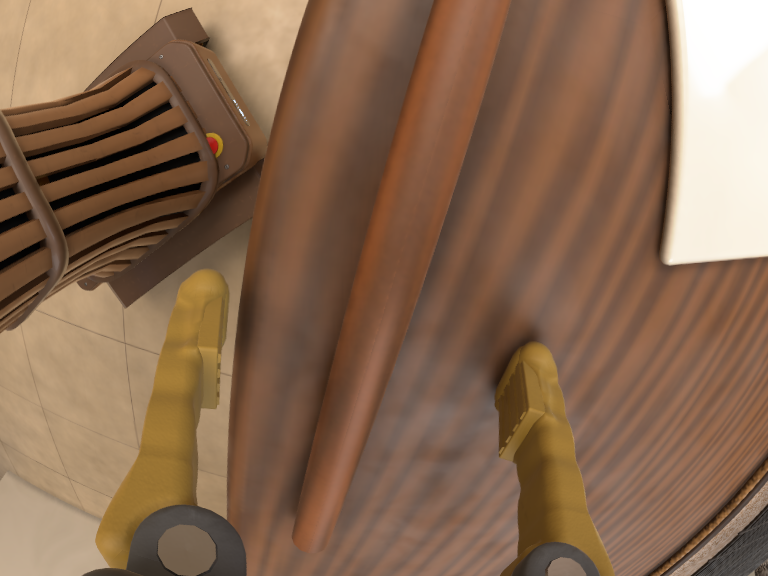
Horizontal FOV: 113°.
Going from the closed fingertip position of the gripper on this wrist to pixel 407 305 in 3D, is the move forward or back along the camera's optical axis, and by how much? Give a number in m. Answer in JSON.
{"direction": "back", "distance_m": 0.025}

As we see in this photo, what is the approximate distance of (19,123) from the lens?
293 millimetres

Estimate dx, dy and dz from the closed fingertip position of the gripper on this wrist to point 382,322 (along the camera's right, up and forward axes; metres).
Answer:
(0.004, 0.009, -0.026)

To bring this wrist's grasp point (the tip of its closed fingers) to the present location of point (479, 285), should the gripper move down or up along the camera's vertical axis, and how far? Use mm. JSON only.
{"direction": "up", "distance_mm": 20}

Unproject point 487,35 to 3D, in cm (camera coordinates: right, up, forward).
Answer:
(2.5, 6.2, 7.9)

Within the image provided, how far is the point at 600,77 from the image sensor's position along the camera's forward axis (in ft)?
0.324

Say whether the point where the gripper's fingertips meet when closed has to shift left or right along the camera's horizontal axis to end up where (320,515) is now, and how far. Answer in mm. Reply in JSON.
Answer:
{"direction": "left", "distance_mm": 24}

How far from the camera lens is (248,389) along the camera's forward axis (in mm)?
142

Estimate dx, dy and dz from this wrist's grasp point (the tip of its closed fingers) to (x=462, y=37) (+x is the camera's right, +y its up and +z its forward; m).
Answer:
(0.023, 0.079, -0.056)

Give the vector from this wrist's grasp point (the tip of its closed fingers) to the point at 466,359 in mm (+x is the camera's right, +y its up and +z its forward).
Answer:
(35, -7, 5)

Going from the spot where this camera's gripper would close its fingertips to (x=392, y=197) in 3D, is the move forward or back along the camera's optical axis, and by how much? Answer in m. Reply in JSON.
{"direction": "back", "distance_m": 0.037}

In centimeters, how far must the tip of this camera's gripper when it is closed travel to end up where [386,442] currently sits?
5.1

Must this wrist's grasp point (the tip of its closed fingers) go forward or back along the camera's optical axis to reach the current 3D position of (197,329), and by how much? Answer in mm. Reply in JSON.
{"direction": "back", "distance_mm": 40}

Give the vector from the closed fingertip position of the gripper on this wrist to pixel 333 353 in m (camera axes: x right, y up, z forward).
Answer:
(-0.014, -0.004, 0.002)

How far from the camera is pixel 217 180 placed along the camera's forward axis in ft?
2.022

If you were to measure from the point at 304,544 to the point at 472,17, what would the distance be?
0.717 feet

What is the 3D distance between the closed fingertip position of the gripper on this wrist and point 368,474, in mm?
73

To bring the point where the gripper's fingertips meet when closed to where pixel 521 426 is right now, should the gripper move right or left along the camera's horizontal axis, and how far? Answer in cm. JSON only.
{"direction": "right", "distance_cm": 4.4}
